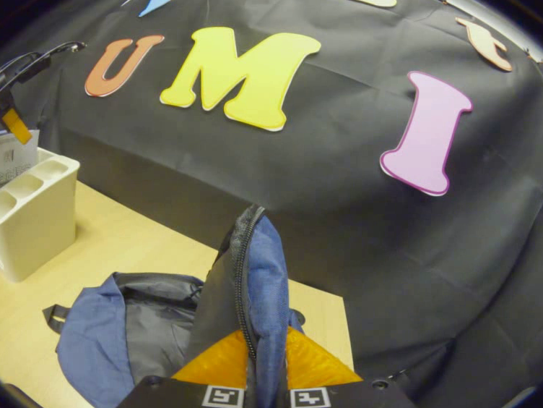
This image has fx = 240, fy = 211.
So how far away from us is the point at column 417, row 121 in this picture?
[A] 21.6 centimeters
[B] 11.4 centimeters
[C] 41.1 centimeters
[D] 6.0 centimeters
Answer: [C] 41.1 centimeters
What's the camera's distance to the point at column 150, row 367?
[A] 41.9 centimeters
[B] 22.7 centimeters
Answer: [B] 22.7 centimeters
Please report the distance between the lens and the point at column 416, row 367.
[A] 116.2 centimeters
[B] 73.0 centimeters
[C] 45.8 centimeters
Answer: [C] 45.8 centimeters
Give me the range from the camera to the point at column 232, row 99.
[A] 28.4 centimeters
[B] 51.3 centimeters
Answer: [B] 51.3 centimeters
Could you work out the distance between the point at column 120, row 152 and the point at column 296, row 391?
[A] 162.7 centimeters
[B] 74.5 centimeters
Answer: [B] 74.5 centimeters
